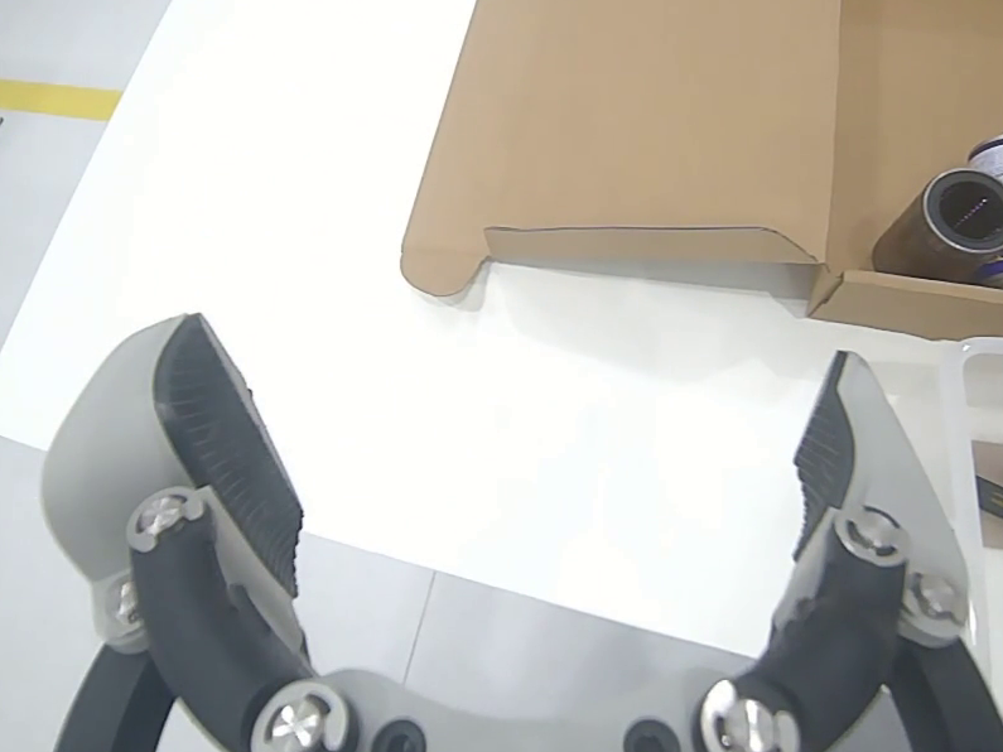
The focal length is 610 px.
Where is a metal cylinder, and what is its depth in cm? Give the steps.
Position in the image: (960, 220)
Opposite edges: (913, 200), (979, 266)
Apparent size = √((979 − 913)² + (266 − 200)²) = 93 px
Real size ≈ 4.7 cm
Depth = focal length × real size / apparent size = 610 × 4.7 / 93 = 30.8 cm
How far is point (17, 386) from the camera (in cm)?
44.4
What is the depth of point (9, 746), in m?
1.10
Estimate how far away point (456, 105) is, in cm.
45.5
